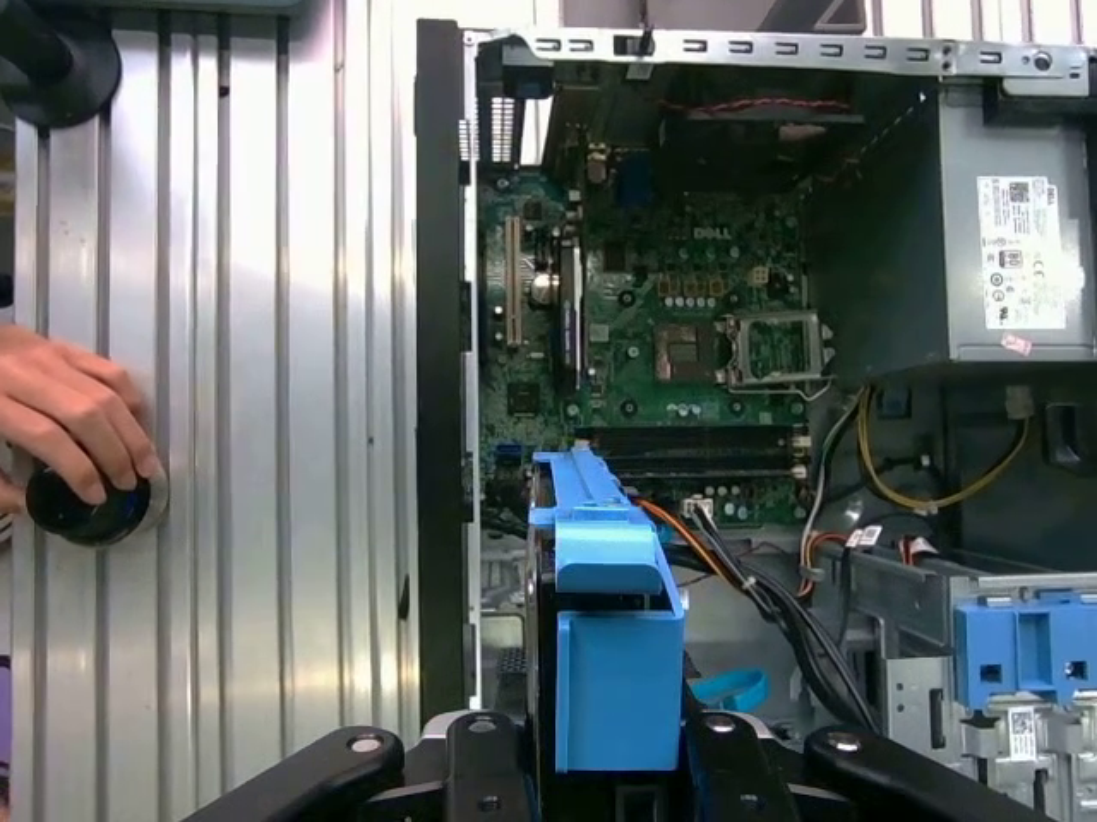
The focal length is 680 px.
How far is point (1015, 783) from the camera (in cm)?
32.3
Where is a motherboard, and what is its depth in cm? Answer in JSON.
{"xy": [648, 326], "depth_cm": 46.5}
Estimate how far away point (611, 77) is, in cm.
32.9
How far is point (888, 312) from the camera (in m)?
0.39
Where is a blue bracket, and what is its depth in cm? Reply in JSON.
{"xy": [619, 658], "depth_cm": 10.8}
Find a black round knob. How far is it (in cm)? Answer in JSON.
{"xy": [59, 512], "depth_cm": 40.2}
